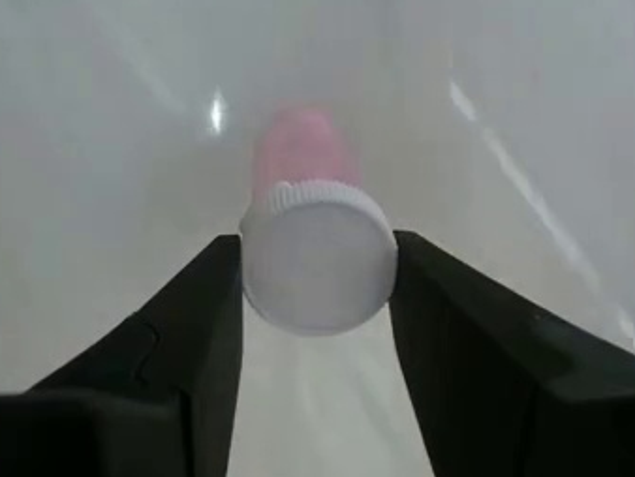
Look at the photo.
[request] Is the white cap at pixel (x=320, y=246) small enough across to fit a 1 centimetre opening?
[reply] no
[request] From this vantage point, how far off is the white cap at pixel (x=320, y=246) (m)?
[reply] about 0.097 metres
